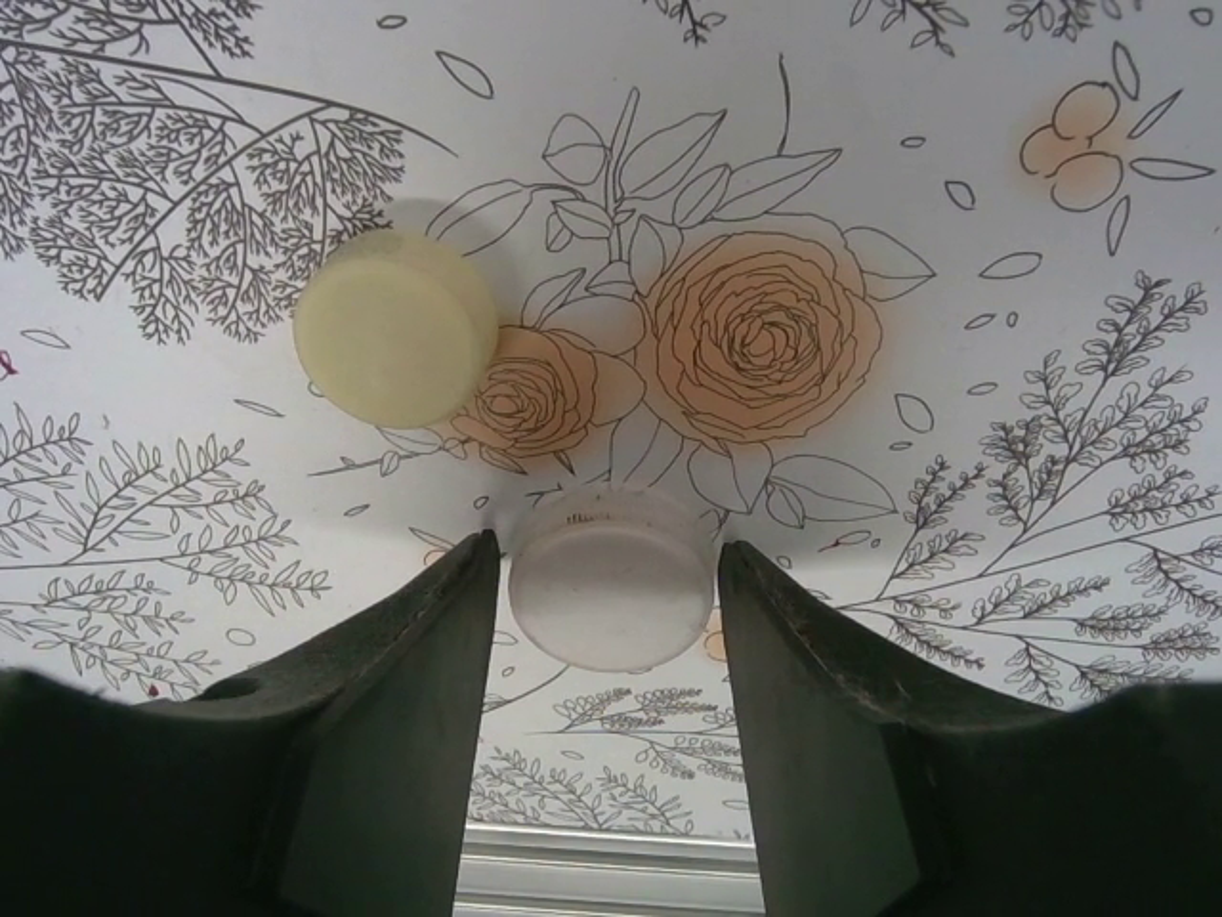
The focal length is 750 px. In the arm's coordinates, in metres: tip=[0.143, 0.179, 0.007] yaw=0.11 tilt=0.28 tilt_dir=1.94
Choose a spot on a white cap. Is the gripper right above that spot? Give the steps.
White cap: pixel (613, 577)
Where the gripper would land: (605, 552)
Offset right in the image: about 0.004 m
Offset up in the image: about 0.005 m (as if seen from straight overhead; perspective puts the point's pixel below the landing spot)
Image right, in the arm's axes = (cos(yaw), sin(yaw)) = (cos(0.11), sin(0.11)) = (0.994, 0.110)
Image up, in the arm's axes = (-sin(yaw), cos(yaw)) = (-0.110, 0.994)
Move = offset right * image right + offset up * image up = 0.004 * (0.994, 0.110) + 0.005 * (-0.110, 0.994) = (0.003, 0.005) m
Target = tip + move = (0.143, 0.179) + (0.003, 0.005) = (0.146, 0.184) m
Length of the move = sqrt(0.003^2 + 0.005^2) = 0.006 m
Lined up (within 0.02 m)? 0.006 < 0.02, so yes
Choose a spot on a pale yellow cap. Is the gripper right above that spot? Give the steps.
Pale yellow cap: pixel (396, 331)
Where the gripper would land: (605, 552)
Offset right in the image: about -0.030 m
Offset up in the image: about 0.052 m
Image right, in the arm's axes = (cos(yaw), sin(yaw)) = (cos(0.11), sin(0.11)) = (0.994, 0.110)
Image up, in the arm's axes = (-sin(yaw), cos(yaw)) = (-0.110, 0.994)
Move = offset right * image right + offset up * image up = -0.030 * (0.994, 0.110) + 0.052 * (-0.110, 0.994) = (-0.036, 0.048) m
Target = tip + move = (0.143, 0.179) + (-0.036, 0.048) = (0.107, 0.227) m
Length of the move = sqrt((-0.036)^2 + 0.048^2) = 0.060 m
Lined up (within 0.02 m)? 0.060 >= 0.02, so no
